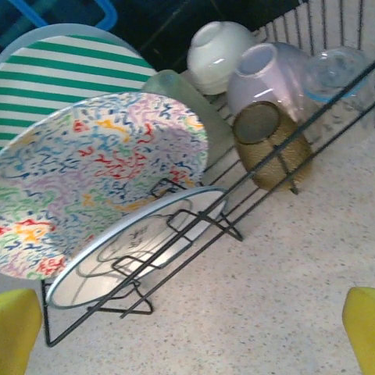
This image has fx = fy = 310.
camera to the bowl near (220, 47) longer than camera to the cups near (267, 70)? yep
I want to know how far point (292, 340) is from the camera. 28.1 cm
What's the distance from my viewpoint to point (285, 346)? 28.1 cm
Estimate the distance from the camera to point (98, 116). 25.0 cm
What is the distance between the camera and point (74, 183)? 29.0 cm
Distance between point (144, 324) and the bowl near (220, 47) please 38.1 cm
Along the viewing direction, how far away is point (345, 78)? 26.8 cm
the depth at point (295, 331)? 28.3 cm
